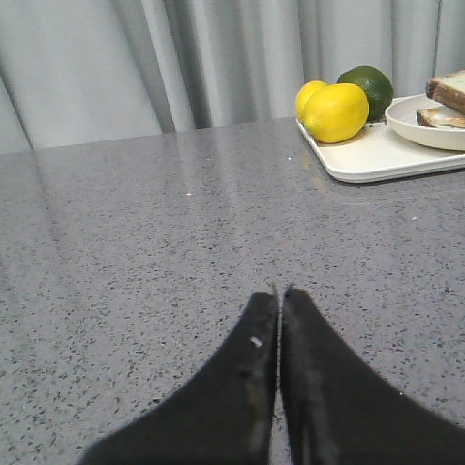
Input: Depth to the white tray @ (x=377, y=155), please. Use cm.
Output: 48.4
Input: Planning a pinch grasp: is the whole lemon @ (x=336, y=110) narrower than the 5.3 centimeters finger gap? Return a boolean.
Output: false
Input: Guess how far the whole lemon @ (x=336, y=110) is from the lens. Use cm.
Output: 50.8
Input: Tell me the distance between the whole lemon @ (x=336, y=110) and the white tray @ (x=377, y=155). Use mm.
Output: 68
